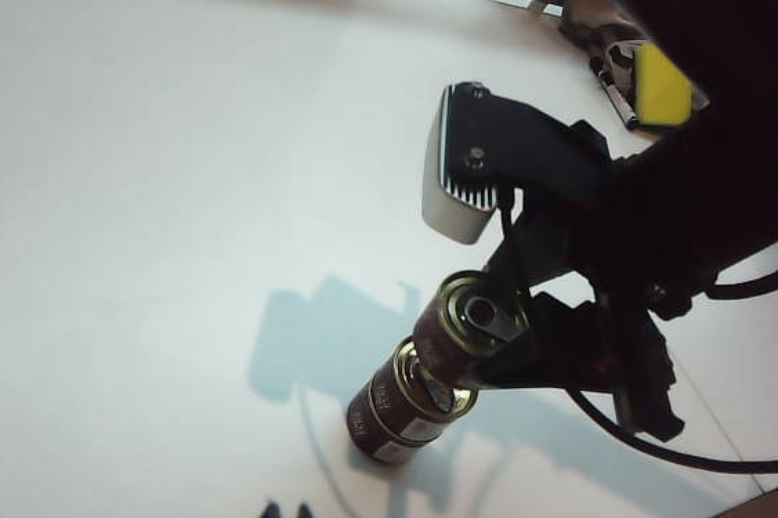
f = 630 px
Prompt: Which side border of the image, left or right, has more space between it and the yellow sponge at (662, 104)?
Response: left

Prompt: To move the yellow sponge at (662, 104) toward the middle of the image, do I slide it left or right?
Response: left

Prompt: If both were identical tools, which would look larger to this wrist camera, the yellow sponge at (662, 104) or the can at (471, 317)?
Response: the can

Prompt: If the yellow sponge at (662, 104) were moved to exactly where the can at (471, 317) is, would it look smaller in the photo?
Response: no

